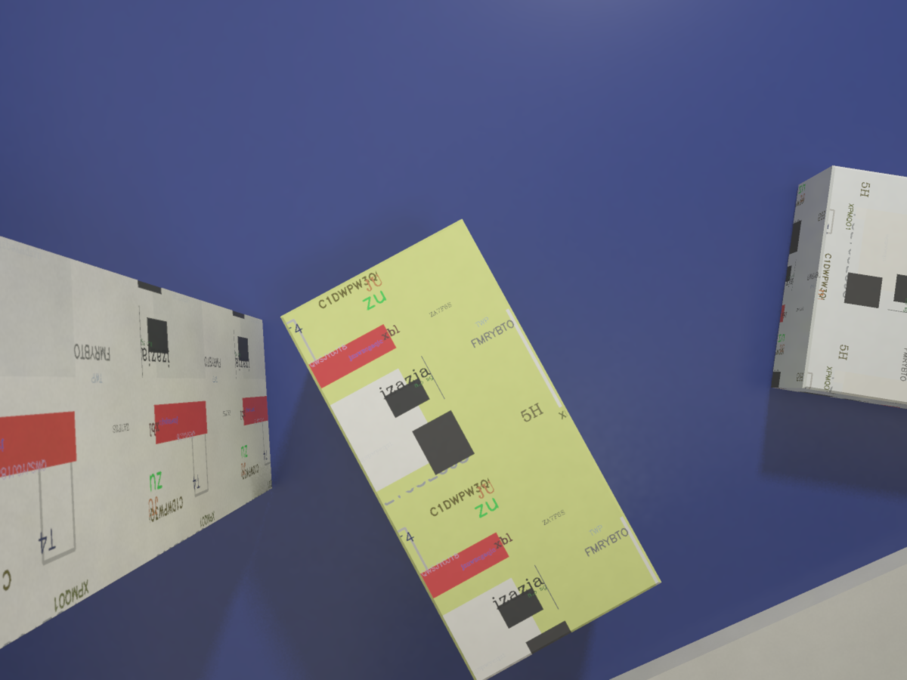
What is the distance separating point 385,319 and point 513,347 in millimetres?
39

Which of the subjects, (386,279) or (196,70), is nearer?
(386,279)

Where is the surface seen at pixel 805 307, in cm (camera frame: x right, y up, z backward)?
(13.0, 1.2, -29.6)

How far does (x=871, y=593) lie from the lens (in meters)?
0.300

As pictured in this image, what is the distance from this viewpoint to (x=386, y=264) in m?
0.242

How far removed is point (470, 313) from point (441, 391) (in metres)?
0.025

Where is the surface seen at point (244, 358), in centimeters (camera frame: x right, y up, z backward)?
(-7.5, -0.7, -28.7)

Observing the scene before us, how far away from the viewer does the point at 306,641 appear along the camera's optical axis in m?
0.312

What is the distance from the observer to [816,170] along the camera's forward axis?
322 mm

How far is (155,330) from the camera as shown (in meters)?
0.202

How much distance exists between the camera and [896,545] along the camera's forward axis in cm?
31.4

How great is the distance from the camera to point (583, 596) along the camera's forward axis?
23.7 cm

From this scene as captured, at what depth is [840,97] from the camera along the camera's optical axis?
1.061 ft

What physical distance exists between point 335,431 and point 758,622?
0.583 feet

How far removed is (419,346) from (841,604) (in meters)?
0.192

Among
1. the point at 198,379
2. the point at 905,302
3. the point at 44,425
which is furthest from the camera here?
the point at 905,302

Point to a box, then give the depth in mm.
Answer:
[470, 451], 239 mm

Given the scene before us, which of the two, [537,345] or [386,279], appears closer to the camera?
[386,279]
